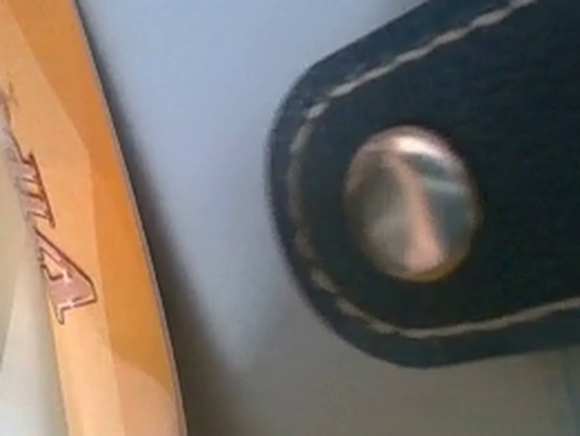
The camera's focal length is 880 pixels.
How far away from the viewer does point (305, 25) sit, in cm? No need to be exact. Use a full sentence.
From where the picture was taken, point (305, 25) is about 7 centimeters away.
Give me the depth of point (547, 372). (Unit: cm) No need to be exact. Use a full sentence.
Point (547, 372) sits 6 centimeters from the camera.
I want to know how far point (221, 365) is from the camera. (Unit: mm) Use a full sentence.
The estimated depth of point (221, 365) from the camera is 91 millimeters.
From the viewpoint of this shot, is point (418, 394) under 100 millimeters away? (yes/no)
Yes.
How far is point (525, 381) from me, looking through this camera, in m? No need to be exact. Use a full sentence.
The camera is separated from point (525, 381) by 0.06 meters.
